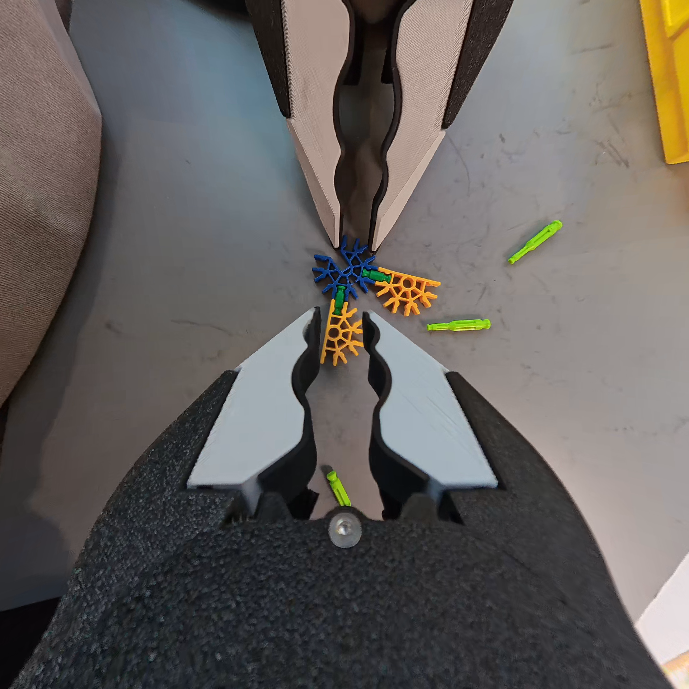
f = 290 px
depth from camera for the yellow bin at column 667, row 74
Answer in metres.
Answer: Around 0.17 metres.
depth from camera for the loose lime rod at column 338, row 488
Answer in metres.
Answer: Around 0.17 metres.
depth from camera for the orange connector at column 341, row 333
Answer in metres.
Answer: Around 0.17 metres.
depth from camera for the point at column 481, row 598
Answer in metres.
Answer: Around 0.04 metres.
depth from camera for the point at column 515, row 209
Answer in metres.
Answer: Around 0.18 metres.
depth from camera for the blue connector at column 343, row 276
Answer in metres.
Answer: Around 0.17 metres.
